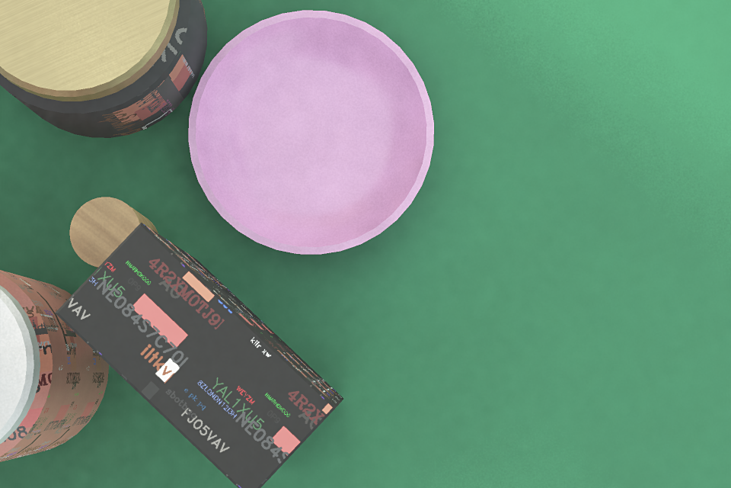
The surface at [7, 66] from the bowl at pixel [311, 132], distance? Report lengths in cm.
~14.1 centimetres
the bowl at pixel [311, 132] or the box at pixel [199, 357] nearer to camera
the box
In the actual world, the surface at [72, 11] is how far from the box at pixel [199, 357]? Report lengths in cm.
~16.3 centimetres
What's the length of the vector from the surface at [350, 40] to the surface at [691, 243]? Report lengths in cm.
~16.4 centimetres
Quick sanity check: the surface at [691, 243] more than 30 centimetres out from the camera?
yes
